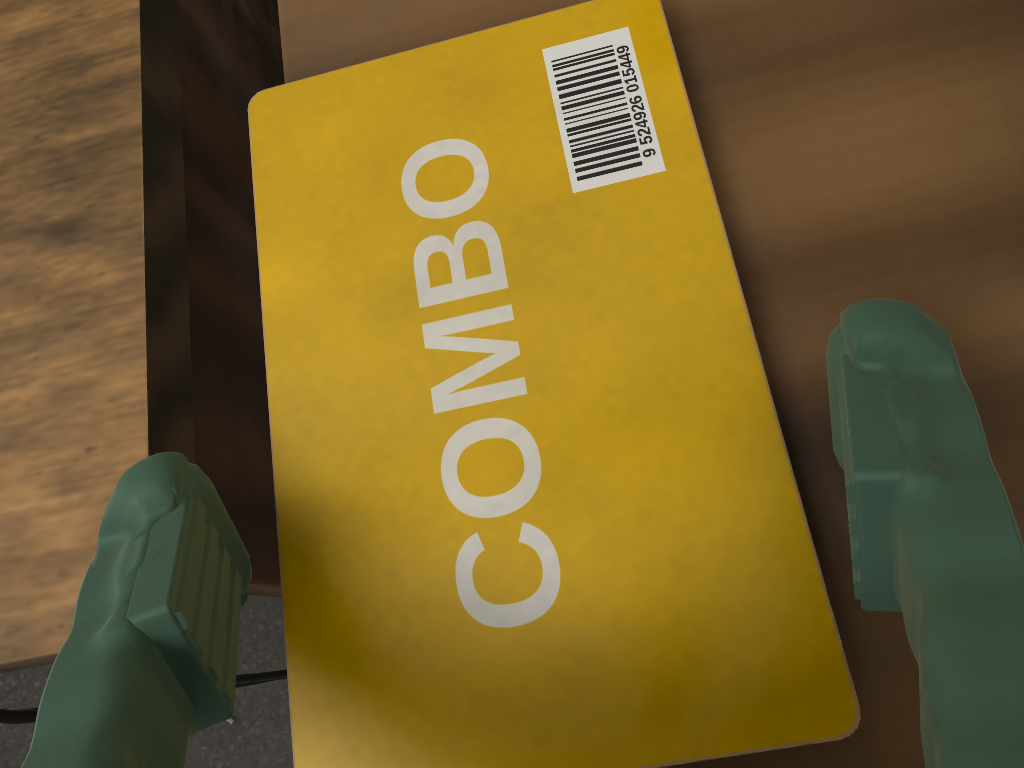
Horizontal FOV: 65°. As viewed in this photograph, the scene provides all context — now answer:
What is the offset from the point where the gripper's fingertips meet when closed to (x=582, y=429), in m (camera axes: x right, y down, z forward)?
(0.011, -0.004, 0.001)

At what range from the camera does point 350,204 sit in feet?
0.516

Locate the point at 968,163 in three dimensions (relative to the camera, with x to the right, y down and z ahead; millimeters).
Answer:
(83, -40, 145)

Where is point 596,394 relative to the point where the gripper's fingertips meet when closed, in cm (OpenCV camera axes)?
(1.4, -1.0, 0.2)

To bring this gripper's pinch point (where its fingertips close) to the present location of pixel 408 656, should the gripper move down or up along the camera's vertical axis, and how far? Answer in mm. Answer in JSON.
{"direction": "down", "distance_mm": 33}

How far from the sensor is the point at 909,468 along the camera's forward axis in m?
0.090

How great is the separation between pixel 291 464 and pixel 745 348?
3.23 inches

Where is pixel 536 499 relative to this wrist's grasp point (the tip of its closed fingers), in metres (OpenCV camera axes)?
(0.003, 0.008, -0.001)

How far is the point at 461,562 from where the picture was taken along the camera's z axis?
0.437 feet

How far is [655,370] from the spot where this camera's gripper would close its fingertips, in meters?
0.027

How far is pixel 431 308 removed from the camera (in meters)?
0.148

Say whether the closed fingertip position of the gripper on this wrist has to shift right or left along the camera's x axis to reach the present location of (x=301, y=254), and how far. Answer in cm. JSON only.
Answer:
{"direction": "left", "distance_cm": 4.2}

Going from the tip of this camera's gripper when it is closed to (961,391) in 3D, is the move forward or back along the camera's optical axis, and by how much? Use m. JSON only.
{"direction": "back", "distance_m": 0.033}

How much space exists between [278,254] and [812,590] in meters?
0.113

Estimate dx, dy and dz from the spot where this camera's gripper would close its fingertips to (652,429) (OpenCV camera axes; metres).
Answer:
(0.023, -0.004, -0.002)

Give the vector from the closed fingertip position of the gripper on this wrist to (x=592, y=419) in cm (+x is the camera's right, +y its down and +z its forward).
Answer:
(1.3, -0.5, 0.1)

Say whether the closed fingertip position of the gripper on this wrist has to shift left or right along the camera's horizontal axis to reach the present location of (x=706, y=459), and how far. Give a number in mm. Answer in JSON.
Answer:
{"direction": "right", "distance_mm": 31}

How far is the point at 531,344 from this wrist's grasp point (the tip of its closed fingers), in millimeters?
20

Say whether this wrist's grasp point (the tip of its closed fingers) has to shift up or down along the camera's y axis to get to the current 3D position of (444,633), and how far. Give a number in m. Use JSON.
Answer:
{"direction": "down", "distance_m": 0.029}

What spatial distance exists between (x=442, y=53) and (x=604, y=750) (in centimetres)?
13.3
